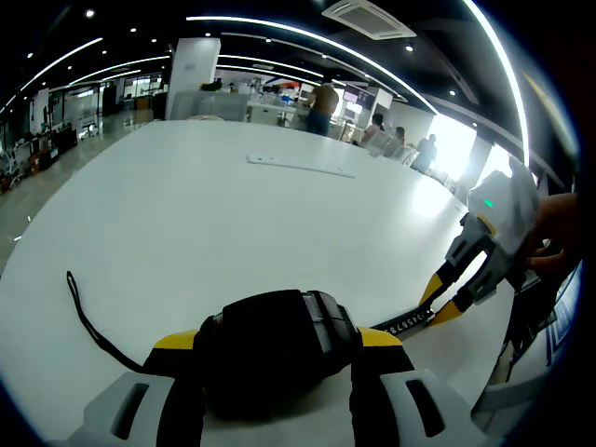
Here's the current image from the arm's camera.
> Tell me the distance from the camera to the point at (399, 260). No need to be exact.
approximately 27 cm
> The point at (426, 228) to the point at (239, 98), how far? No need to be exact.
approximately 118 cm
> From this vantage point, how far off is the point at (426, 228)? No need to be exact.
approximately 40 cm
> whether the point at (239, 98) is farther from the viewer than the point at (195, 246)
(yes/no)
yes
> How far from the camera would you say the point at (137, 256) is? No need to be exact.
approximately 16 cm
